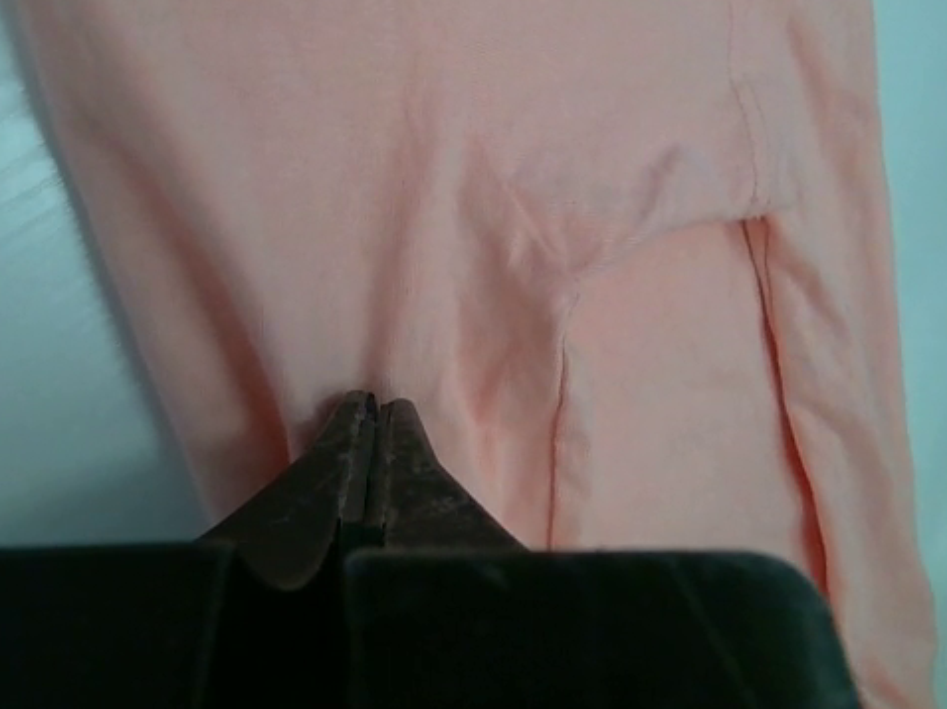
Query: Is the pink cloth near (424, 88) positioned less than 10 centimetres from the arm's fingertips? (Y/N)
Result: Y
